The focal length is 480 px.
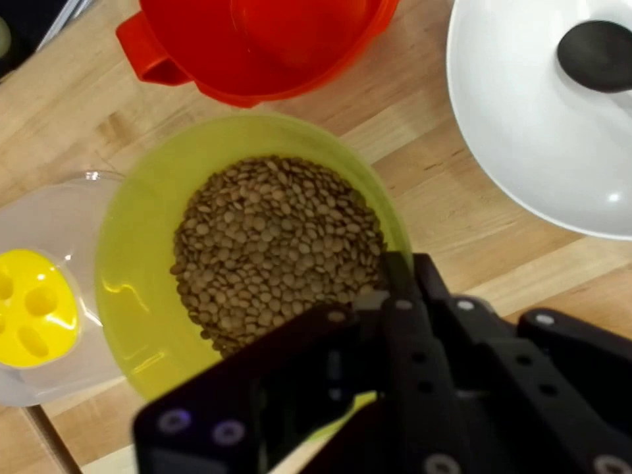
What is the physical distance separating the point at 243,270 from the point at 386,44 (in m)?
0.18

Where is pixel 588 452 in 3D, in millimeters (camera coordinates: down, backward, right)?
(32, -71, 41)

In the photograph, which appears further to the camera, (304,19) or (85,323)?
(85,323)

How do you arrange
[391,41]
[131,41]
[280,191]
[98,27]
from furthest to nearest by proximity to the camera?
[98,27] → [391,41] → [131,41] → [280,191]

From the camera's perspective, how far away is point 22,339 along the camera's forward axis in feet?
1.20

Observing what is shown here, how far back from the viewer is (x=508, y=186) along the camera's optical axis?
236 mm

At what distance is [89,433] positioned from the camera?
43.6cm

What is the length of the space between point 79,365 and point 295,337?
0.34 metres

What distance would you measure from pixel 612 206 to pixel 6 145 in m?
0.43

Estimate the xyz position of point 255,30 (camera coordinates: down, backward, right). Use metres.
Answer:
(-0.137, -0.321, -0.040)

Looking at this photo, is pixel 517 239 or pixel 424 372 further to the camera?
pixel 517 239

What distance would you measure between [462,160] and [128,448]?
0.27 meters

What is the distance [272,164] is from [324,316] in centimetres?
10.1

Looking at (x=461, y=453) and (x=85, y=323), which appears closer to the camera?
(x=461, y=453)

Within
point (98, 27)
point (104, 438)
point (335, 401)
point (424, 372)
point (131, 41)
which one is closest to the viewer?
point (424, 372)

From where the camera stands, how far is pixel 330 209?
199 millimetres

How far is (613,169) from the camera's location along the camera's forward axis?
261mm

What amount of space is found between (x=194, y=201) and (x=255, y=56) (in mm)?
148

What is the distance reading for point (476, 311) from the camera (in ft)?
0.41

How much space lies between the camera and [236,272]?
0.681 feet

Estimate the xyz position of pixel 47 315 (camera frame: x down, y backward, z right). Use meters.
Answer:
(0.057, -0.353, -0.194)

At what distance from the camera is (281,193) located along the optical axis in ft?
0.67

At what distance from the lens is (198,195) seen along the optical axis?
8.41 inches
